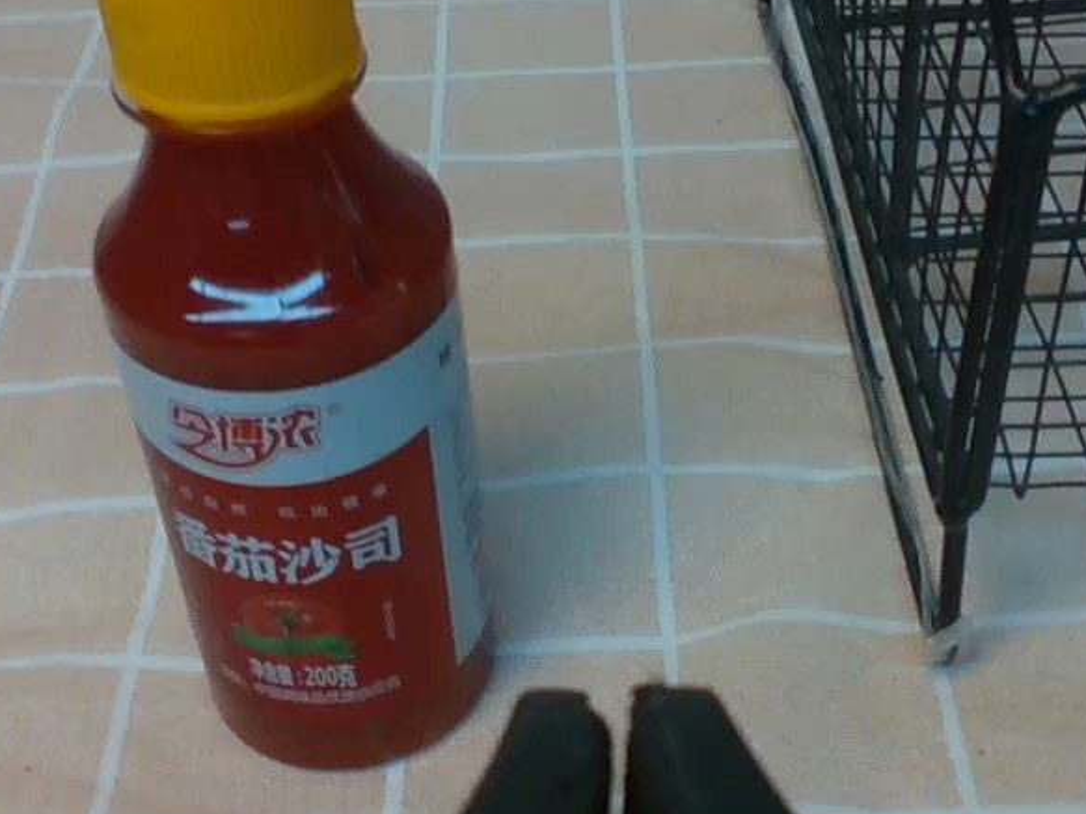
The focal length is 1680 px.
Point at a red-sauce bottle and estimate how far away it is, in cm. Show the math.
Pixel: (297, 373)
Opposite edges: (94, 251), (449, 216)
Apparent size = sqrt((449 - 94)^2 + (251 - 216)^2) = 357 px
True size: about 4.8 cm
Distance = focal length * true size / apparent size = 1680 * 4.8 / 357 = 22.6 cm
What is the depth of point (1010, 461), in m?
0.324
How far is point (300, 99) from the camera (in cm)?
20.8
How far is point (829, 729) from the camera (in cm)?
28.1
